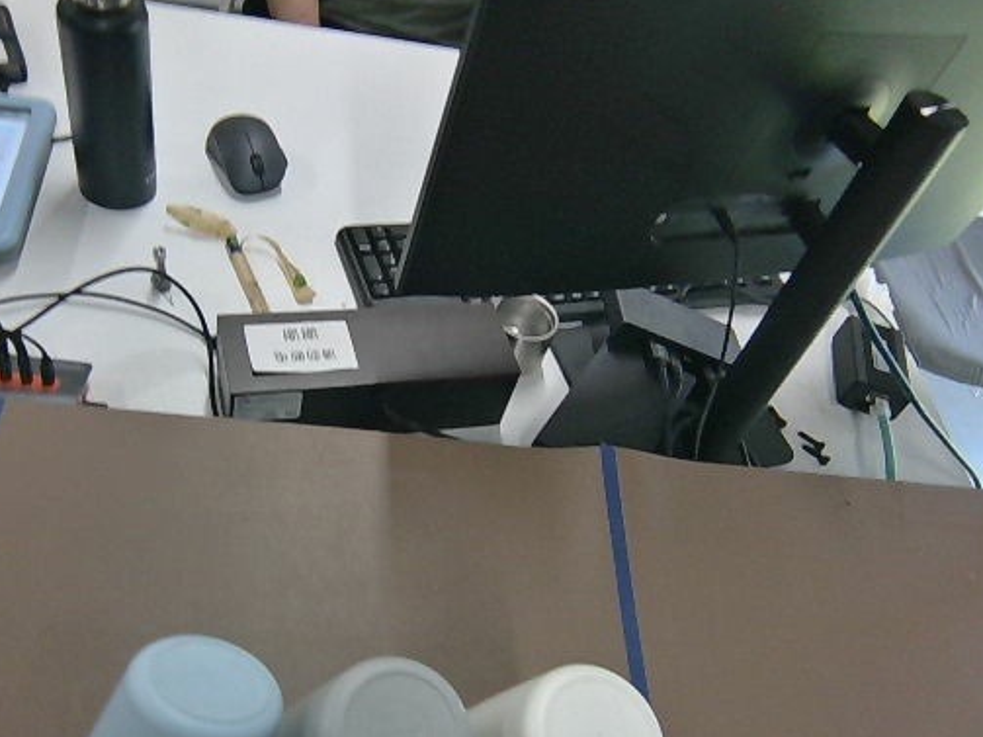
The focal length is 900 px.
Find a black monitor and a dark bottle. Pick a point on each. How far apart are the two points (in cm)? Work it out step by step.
Black monitor: at (634, 137), depth ≈ 56.0 cm
Dark bottle: at (104, 36), depth ≈ 70.2 cm
Gap across the image ≈ 39.8 cm
Depth gap = 70.2 - 56.0 = 14.2 cm
Total distance = √(gap across the image² + depth gap²) = √(39.8² + 14.2²) = 42.3 cm
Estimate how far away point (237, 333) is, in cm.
67.9
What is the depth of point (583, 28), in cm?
48.5
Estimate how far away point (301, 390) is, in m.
0.660
